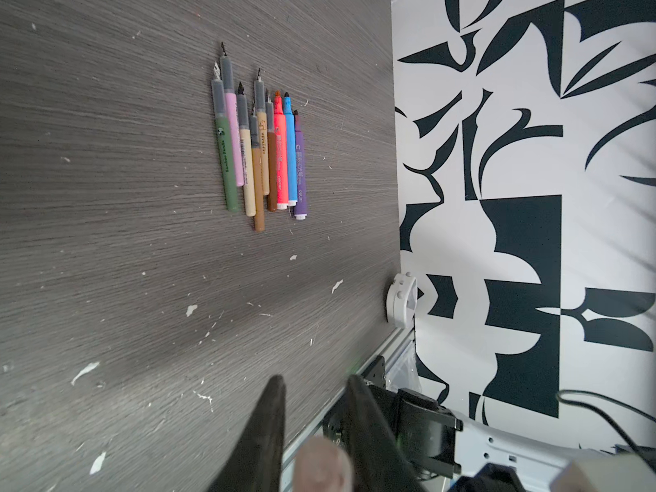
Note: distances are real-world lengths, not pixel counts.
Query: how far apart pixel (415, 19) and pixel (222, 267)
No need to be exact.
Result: Around 70 cm.
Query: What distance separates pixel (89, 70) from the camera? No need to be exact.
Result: Depth: 17 cm.
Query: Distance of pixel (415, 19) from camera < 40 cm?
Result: No.
